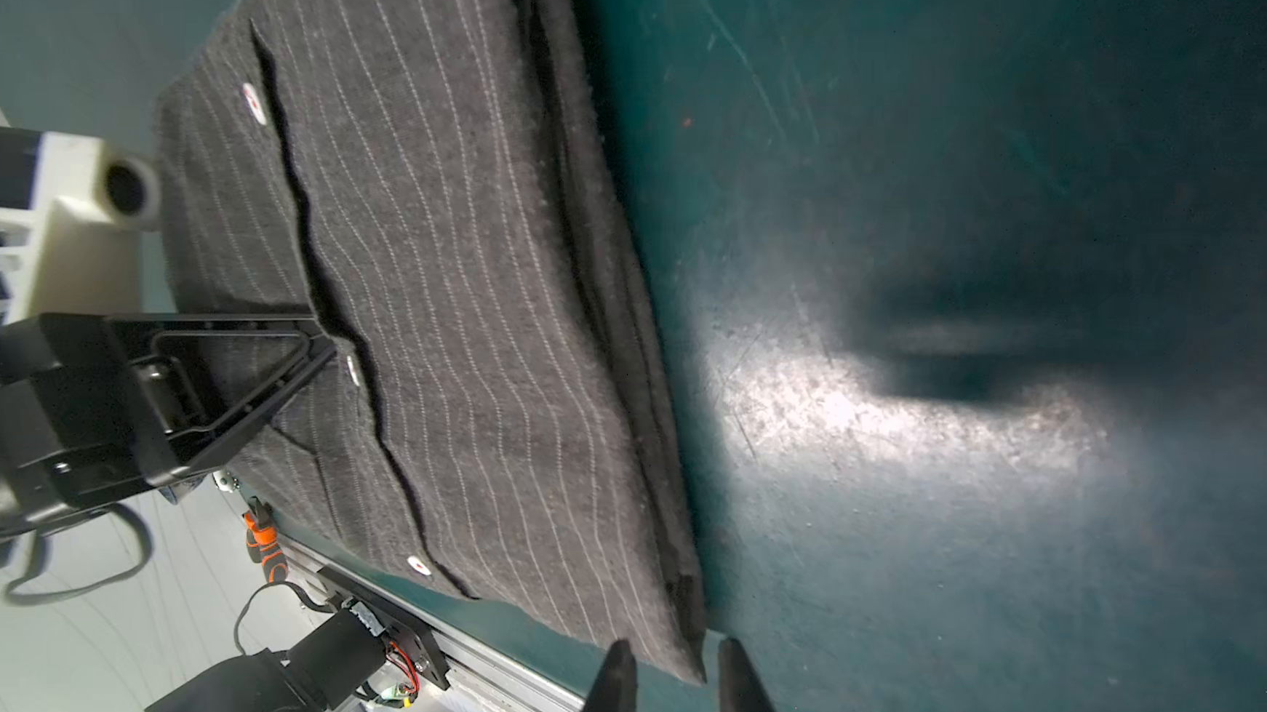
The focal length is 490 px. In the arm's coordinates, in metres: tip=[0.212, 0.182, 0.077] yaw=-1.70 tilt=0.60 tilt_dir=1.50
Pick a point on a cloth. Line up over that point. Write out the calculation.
Cloth: pixel (387, 182)
Going straight down, the gripper lands at: (784, 477)
Offset right in the picture ≈ -0.125 m
Offset up in the picture ≈ 0.070 m
Picture right, in the arm's axes = (cos(yaw), sin(yaw)) = (cos(-1.70), sin(-1.70)) = (-0.129, -0.992)
Picture up, in the arm's axes = (-sin(yaw), cos(yaw)) = (0.992, -0.129)
Move = offset right × picture right + offset up × picture up = -0.125 × (-0.129, -0.992) + 0.070 × (0.992, -0.129) = (0.086, 0.115) m
Target = tip + move = (0.212, 0.182) + (0.086, 0.115) = (0.298, 0.297) m
Length of the move = √(0.086² + 0.115²) = 0.144 m
Already lined up (within 0.02 m)? 0.144 ≥ 0.02, so no
